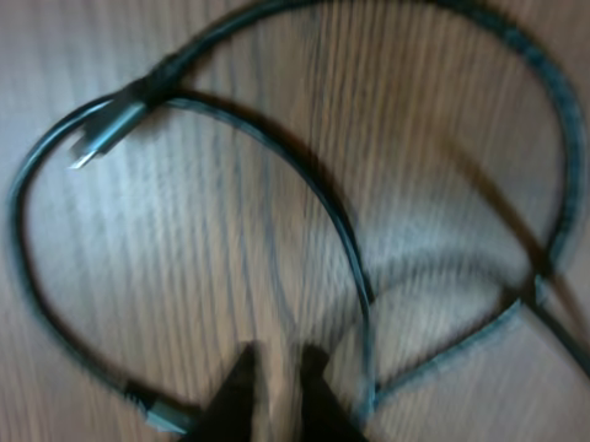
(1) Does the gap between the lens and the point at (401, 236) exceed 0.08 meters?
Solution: Yes
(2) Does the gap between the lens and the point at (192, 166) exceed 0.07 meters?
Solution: Yes
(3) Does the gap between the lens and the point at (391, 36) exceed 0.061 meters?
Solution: Yes
